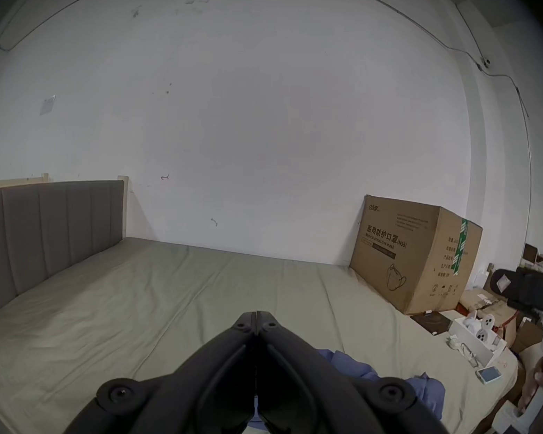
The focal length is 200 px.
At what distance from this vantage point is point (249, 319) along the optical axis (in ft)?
0.32

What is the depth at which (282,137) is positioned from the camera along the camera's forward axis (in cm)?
110.8

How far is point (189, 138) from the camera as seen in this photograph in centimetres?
103.1

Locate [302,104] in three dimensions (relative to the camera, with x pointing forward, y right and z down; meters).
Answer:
(1.090, 0.198, -0.694)

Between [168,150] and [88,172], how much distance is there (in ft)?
2.13

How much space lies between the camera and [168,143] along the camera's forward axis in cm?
101.5

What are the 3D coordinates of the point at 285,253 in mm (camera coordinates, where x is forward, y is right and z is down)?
(1215, 91, 228)

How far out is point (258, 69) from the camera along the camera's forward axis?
1.02 meters

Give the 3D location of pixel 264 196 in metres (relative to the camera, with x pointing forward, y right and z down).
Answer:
(1.147, -0.039, -0.118)

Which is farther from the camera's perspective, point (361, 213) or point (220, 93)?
point (361, 213)

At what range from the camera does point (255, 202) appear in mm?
1143

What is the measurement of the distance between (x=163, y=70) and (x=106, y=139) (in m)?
0.59

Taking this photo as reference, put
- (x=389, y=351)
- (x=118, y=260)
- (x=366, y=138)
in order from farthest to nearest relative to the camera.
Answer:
1. (x=366, y=138)
2. (x=118, y=260)
3. (x=389, y=351)

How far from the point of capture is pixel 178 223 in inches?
43.08

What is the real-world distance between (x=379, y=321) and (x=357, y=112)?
3.989 feet

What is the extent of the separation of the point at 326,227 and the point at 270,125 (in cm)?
71.0

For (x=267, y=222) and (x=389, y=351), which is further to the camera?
(x=267, y=222)

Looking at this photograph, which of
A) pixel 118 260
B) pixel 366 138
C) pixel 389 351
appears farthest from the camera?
pixel 366 138

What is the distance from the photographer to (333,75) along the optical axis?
107.9cm

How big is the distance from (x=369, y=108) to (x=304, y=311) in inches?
52.11

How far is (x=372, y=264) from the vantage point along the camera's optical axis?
104.5 centimetres

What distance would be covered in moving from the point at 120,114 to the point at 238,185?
0.94m

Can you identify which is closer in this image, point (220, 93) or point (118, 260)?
point (118, 260)
